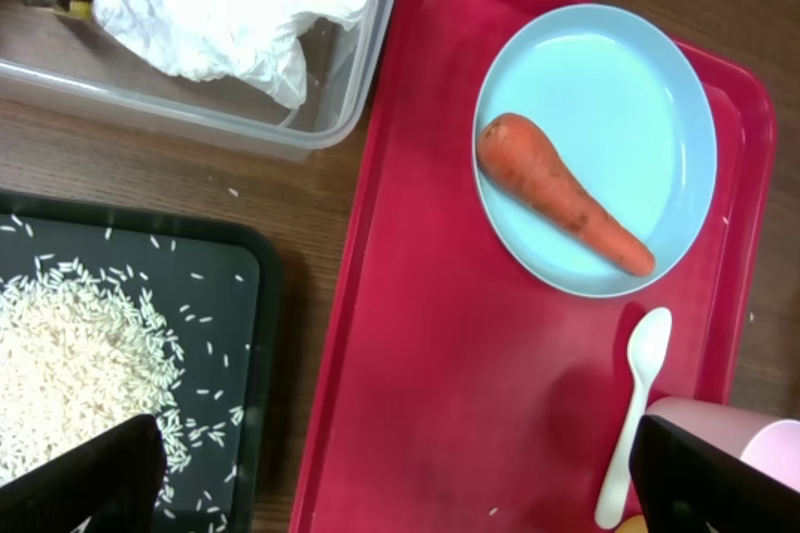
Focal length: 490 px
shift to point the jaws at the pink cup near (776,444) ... Right 21.4 cm, down 13.7 cm
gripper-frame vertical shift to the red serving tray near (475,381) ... Down 12.7 cm
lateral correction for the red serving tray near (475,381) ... Right 4.8 cm
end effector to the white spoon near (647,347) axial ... 20.6 cm
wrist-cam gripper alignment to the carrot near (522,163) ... Right 6.7 cm, up 0.7 cm
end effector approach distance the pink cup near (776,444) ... 13.0 cm
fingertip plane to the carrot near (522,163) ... 19.8 cm
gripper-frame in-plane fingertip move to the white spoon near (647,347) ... Right 17.1 cm, down 12.3 cm
